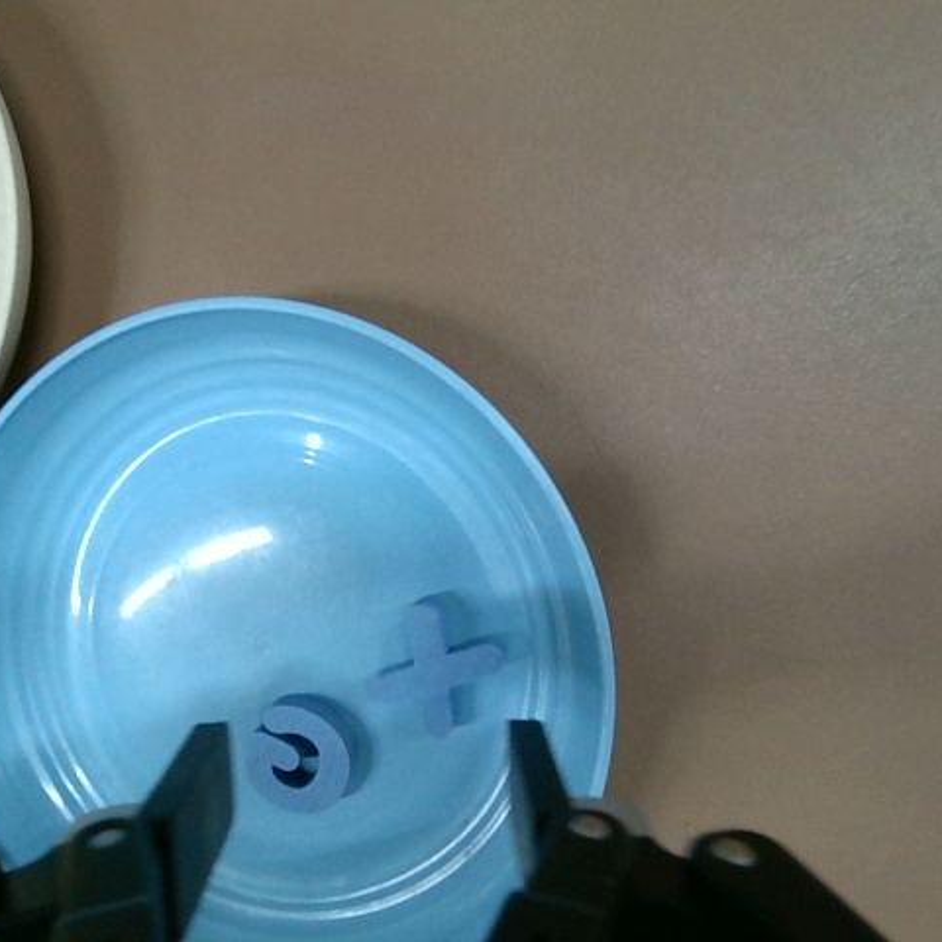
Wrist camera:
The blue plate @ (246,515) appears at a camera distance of 22 cm.
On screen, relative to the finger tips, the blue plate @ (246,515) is higher.
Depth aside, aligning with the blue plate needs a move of 4 cm left and 4 cm up.
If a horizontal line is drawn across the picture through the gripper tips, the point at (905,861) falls below it.
